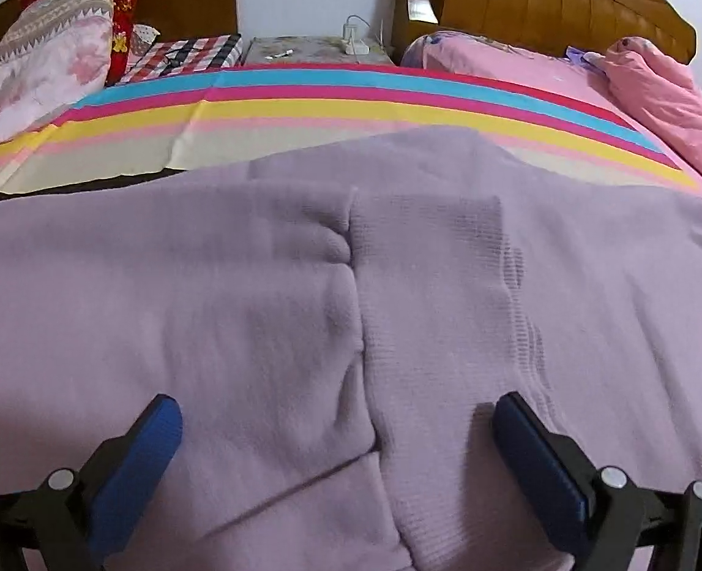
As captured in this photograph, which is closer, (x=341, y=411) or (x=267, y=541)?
(x=267, y=541)

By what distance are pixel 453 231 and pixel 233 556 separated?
0.134 m

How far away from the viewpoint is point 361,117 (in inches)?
11.33

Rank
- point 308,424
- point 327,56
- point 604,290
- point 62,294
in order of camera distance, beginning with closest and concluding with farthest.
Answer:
1. point 308,424
2. point 62,294
3. point 604,290
4. point 327,56

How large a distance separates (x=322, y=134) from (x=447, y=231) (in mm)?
158

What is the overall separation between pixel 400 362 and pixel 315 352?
0.087ft

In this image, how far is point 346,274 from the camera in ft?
0.437

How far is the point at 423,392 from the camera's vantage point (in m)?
0.110

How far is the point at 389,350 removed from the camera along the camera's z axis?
0.117m

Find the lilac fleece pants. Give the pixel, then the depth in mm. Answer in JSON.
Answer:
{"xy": [280, 290], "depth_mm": 129}

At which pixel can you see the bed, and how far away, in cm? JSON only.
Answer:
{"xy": [243, 100], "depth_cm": 30.0}

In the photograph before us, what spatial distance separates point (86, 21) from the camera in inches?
26.05

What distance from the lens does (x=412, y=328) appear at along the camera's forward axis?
122mm

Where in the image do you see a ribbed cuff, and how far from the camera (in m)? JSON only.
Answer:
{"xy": [439, 284], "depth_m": 0.132}

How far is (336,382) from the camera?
0.110 metres

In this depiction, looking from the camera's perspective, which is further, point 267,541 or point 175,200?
point 175,200

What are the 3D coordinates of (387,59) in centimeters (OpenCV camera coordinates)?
(12.5, -74.1, 107.6)

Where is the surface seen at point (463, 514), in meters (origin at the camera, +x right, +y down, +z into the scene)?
(0.031, 0.062, 0.087)

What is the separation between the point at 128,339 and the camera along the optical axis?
0.386 feet

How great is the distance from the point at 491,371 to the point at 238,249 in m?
0.102
